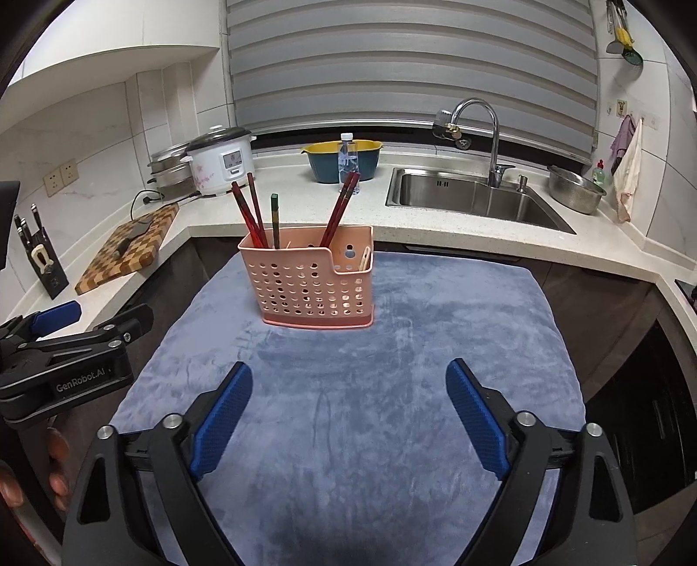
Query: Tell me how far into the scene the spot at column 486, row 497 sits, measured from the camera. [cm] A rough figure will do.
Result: 20 cm
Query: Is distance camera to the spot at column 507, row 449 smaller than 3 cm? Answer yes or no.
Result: No
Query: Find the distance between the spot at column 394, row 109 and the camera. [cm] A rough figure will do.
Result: 89 cm
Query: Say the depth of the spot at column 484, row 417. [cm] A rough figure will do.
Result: 7 cm
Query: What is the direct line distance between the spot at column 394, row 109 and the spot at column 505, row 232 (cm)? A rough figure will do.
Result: 70 cm
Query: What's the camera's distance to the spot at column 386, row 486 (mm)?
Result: 229 mm
